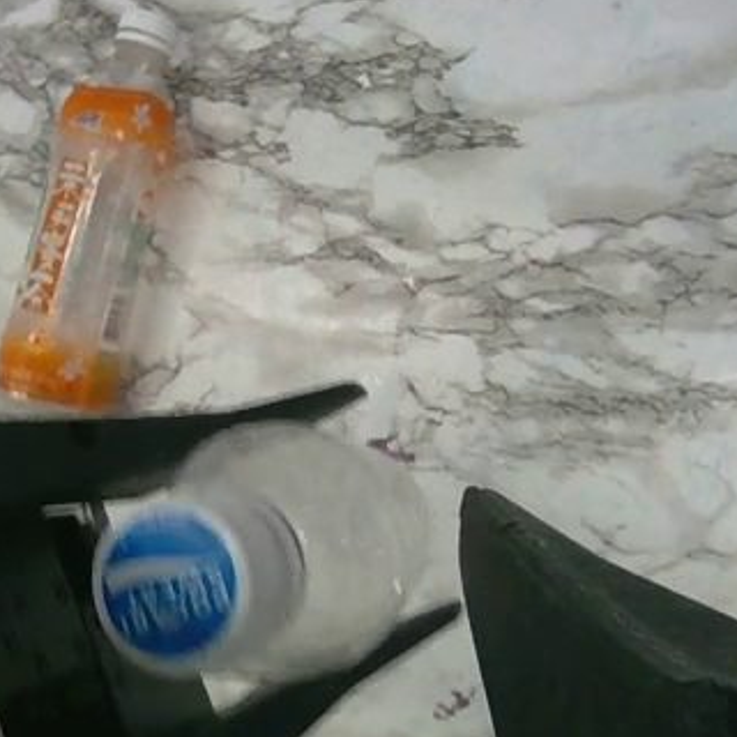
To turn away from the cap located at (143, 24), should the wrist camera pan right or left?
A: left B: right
B: right

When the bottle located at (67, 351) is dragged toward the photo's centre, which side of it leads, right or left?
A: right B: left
A: right

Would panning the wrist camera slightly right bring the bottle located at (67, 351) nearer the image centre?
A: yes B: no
B: no

